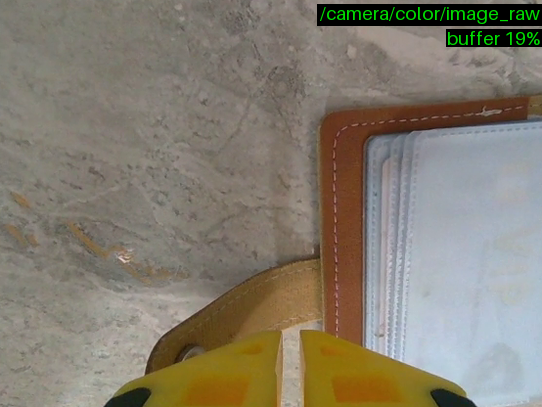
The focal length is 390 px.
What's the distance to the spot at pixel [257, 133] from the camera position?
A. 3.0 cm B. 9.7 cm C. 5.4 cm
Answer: B. 9.7 cm
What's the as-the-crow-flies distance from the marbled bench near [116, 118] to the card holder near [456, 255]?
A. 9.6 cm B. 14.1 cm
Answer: A. 9.6 cm
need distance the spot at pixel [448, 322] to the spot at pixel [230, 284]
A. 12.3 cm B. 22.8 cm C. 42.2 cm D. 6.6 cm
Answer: D. 6.6 cm
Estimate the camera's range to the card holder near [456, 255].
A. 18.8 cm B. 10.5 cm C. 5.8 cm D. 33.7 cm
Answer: B. 10.5 cm
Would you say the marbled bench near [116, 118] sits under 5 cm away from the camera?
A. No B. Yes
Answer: A. No
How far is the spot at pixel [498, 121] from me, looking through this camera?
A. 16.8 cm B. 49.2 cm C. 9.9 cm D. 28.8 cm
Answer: C. 9.9 cm
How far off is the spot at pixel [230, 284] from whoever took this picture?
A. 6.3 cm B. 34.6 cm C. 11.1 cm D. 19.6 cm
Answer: C. 11.1 cm
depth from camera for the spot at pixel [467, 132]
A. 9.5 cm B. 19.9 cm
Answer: A. 9.5 cm
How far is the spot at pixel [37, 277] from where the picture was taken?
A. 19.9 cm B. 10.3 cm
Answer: B. 10.3 cm
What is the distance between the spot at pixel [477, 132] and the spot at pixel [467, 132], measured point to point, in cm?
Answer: 0.3 cm
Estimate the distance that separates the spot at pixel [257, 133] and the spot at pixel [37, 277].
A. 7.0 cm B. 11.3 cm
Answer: A. 7.0 cm
